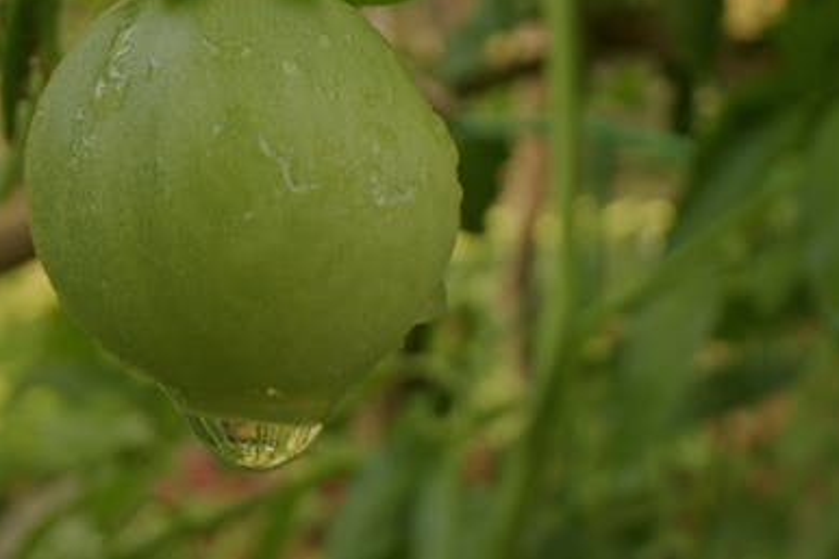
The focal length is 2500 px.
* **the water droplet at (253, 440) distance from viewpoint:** 22.7 cm
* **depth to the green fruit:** 21.5 cm
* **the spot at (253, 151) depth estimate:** 21.5 cm
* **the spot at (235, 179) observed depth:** 21.4 cm
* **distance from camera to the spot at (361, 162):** 21.6 cm
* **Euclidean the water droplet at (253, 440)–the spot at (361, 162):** 2.9 cm
